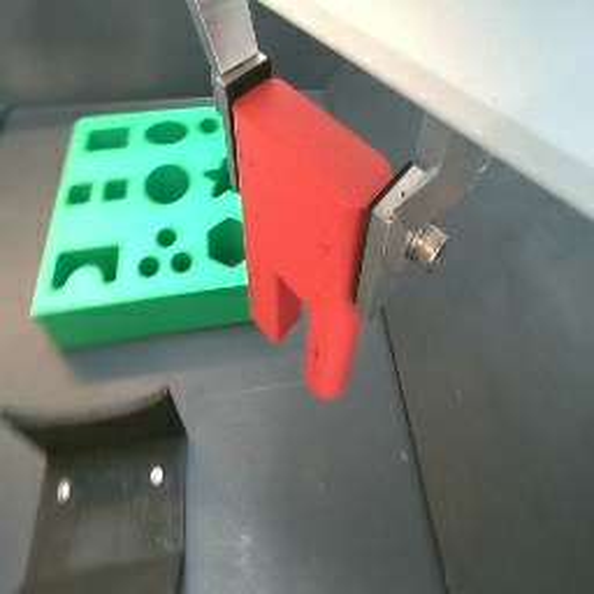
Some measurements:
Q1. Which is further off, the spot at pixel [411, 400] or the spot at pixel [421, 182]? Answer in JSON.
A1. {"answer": "spot at pixel [411, 400]"}

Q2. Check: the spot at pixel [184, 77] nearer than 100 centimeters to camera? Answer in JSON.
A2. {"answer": true}

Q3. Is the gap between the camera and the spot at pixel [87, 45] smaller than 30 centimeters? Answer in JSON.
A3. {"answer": false}

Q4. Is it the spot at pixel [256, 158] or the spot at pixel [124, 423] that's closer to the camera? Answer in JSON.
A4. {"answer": "spot at pixel [256, 158]"}

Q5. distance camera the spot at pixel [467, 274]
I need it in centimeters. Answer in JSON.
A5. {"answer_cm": 33.1}

